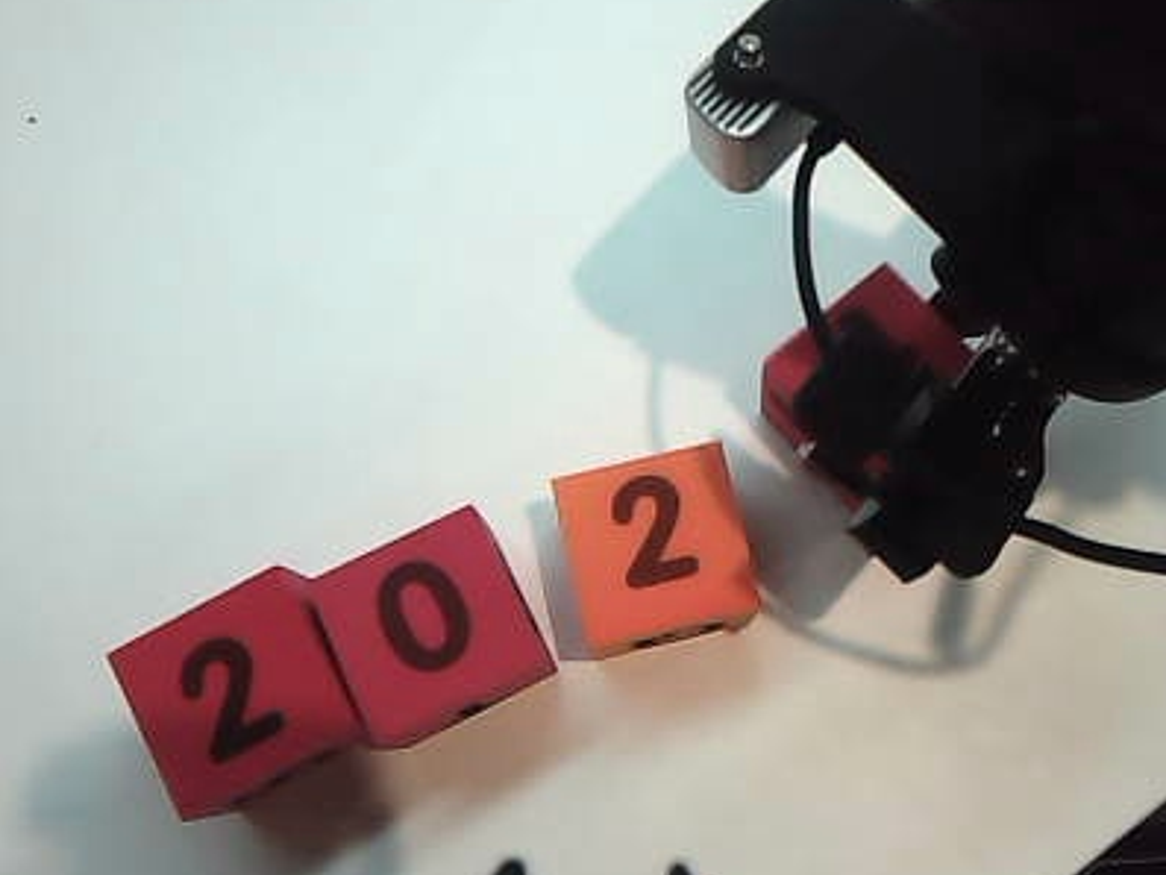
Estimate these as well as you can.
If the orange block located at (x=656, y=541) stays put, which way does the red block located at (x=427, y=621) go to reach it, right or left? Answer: right
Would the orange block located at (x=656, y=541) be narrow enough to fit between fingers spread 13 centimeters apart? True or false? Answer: true
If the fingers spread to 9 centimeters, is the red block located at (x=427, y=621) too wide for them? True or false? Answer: false
